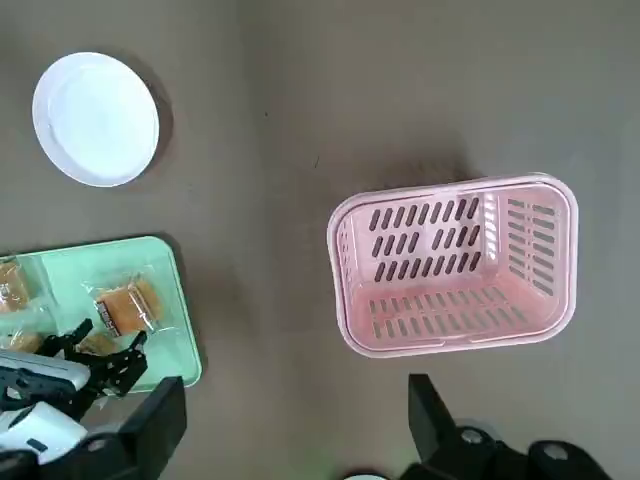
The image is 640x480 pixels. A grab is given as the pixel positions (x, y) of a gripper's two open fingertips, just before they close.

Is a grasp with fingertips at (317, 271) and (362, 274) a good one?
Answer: Yes

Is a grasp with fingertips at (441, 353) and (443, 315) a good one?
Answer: Yes

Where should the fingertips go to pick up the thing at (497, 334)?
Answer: [[438, 169], [440, 205]]

